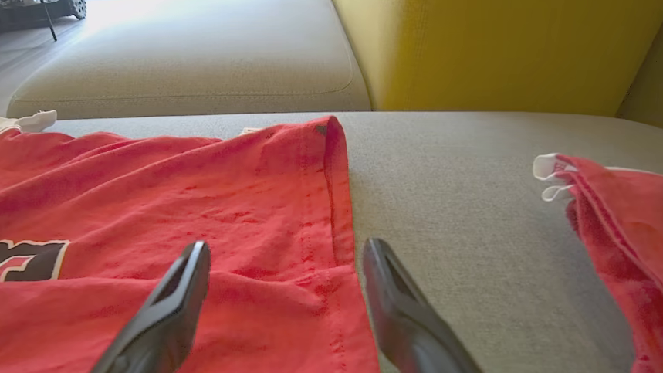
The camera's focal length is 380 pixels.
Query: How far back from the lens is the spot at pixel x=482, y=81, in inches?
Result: 20.4
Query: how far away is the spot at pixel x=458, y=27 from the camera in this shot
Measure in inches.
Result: 19.4
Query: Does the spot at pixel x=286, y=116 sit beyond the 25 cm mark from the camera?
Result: Yes.
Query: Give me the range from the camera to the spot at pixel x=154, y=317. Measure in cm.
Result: 7.3
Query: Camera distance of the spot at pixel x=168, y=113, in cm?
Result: 52.0
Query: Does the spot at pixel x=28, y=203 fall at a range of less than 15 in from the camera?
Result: Yes.
